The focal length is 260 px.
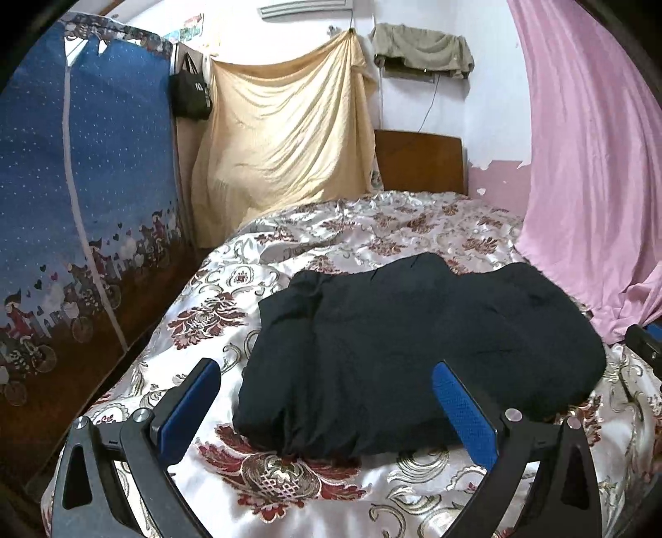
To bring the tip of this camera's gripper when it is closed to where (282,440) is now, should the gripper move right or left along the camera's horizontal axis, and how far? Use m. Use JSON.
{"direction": "left", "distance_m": 0.042}

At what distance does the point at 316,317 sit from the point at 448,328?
0.533 ft

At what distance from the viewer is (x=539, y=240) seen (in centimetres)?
71.3

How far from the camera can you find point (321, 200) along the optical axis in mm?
1334

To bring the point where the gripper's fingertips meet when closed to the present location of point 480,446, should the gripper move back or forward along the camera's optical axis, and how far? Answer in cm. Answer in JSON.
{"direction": "back", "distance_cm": 7.0}

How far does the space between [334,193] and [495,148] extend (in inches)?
46.25

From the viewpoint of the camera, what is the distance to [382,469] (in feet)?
0.69

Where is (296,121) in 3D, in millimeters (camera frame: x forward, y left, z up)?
(1371, 199, 1065)

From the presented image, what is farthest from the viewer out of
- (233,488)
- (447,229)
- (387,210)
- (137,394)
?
(387,210)

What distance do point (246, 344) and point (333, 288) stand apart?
15.4 cm

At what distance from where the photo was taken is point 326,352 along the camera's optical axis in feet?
0.90

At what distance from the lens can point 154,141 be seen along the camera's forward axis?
2.759 ft

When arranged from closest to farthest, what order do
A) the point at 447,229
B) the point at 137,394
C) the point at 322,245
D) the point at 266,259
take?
the point at 137,394 < the point at 266,259 < the point at 322,245 < the point at 447,229

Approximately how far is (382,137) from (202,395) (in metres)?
1.98

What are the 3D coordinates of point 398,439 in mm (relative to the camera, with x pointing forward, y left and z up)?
(201, -66, -140)

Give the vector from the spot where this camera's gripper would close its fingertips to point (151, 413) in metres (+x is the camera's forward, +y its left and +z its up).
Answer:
(-0.067, 0.060, -0.008)

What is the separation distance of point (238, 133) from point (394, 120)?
3.811 feet

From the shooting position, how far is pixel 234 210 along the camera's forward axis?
4.315 ft

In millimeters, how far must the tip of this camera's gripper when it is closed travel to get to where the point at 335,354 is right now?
145

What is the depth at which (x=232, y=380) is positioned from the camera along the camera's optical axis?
0.29 m

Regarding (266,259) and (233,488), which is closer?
(233,488)

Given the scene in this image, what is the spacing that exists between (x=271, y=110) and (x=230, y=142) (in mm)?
372

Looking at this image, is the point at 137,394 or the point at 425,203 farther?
the point at 425,203

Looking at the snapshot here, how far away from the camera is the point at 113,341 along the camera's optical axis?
0.69 m

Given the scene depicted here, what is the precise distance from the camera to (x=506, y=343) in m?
0.23

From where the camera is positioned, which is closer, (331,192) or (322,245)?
(322,245)

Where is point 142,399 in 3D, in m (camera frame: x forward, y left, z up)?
(0.217, 0.215, -0.130)
